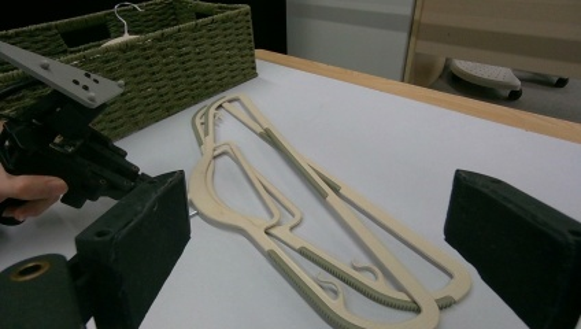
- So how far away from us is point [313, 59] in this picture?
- 170.3 cm
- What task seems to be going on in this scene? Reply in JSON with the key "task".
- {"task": "picking up clothes hangers from the table, probably to put them in the basket"}
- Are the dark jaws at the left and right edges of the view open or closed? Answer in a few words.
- Open, wide apart
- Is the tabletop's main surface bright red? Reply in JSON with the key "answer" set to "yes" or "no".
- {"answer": "no"}
